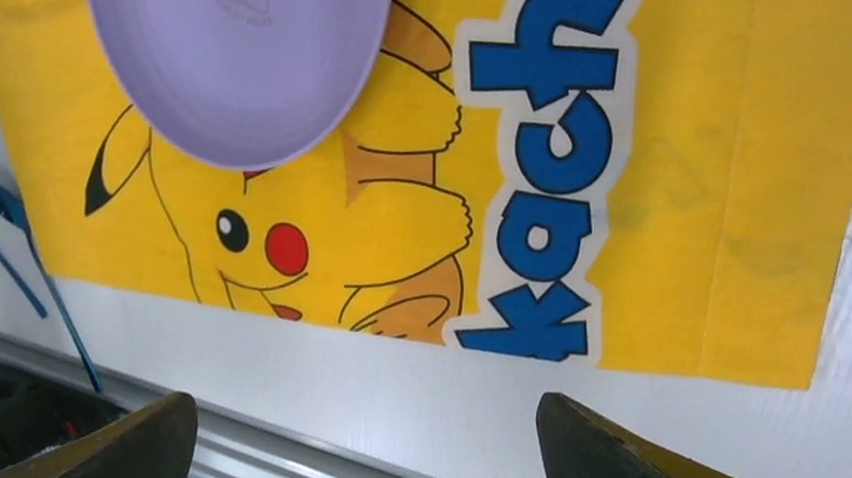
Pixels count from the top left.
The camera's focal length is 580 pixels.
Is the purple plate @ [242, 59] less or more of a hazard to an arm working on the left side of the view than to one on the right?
more
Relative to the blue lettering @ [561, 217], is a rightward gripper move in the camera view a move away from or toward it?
toward
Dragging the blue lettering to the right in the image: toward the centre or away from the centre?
away from the centre
